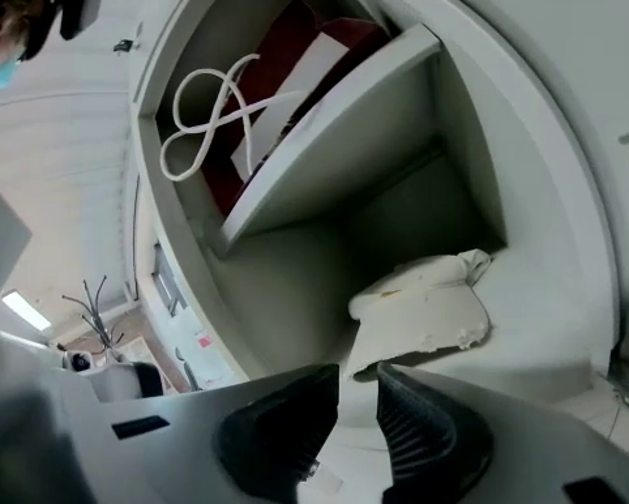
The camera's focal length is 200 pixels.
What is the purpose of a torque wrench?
A torque wrench is used to tighten a fastener to a specified torque.
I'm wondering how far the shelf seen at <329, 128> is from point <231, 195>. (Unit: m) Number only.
0.182
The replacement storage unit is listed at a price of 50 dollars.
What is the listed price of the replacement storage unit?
50 dollars
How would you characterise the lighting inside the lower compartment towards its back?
Dim and shadowed
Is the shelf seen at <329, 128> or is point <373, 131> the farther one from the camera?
point <373, 131>
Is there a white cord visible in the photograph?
Yes, a looped white cord is visible.
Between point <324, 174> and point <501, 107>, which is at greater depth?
point <324, 174>
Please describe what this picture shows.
The picture shows a gripper with two black fingers facing a pale storage unit that holds a dark red and white item with a white cord in one compartment and a crumpled white item in another, with a room visible to the side.
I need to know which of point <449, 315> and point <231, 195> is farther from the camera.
point <231, 195>
